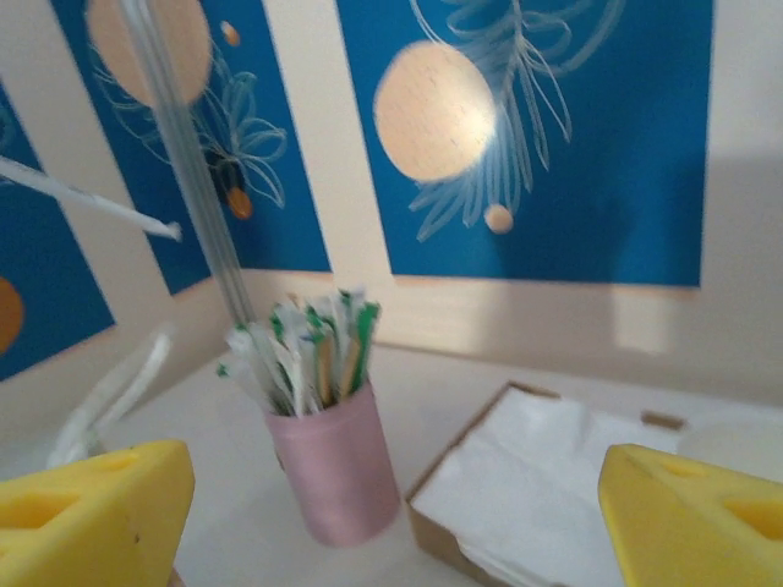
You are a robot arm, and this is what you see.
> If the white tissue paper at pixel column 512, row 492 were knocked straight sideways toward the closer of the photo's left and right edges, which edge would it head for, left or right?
right
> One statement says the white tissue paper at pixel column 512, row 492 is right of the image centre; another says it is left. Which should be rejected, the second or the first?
the second
